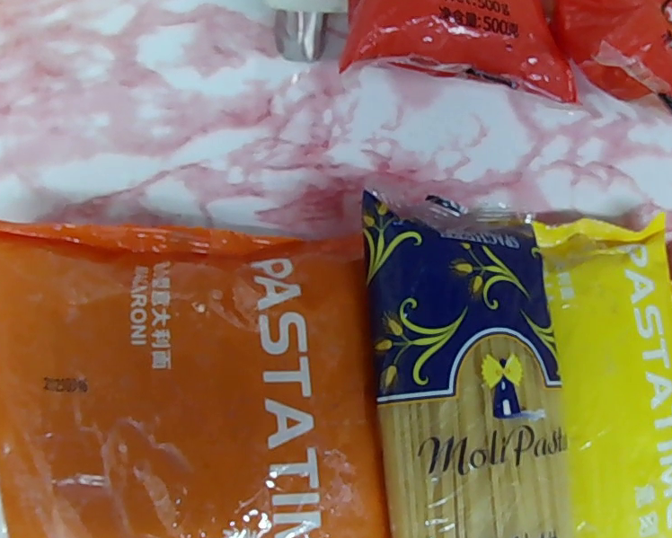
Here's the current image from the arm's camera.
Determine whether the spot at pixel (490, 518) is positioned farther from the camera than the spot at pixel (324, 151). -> nope
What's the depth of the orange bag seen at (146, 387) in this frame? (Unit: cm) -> 18.2cm.
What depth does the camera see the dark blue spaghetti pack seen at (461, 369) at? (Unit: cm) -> Close to 19.5cm.
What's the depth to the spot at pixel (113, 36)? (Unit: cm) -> Close to 27.6cm.
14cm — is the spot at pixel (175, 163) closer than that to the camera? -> nope
